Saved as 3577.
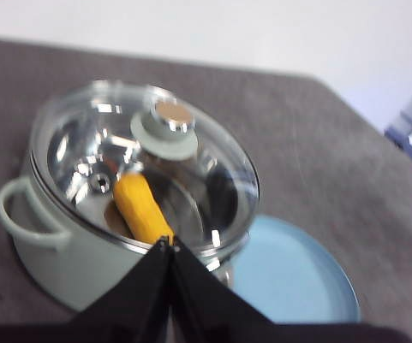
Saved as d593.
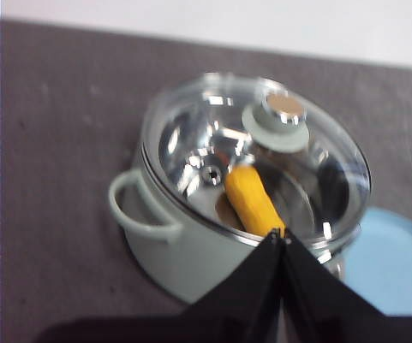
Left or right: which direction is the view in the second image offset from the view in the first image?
left
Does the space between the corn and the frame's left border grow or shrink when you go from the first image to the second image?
grow
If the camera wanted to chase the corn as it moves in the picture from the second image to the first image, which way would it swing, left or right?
left
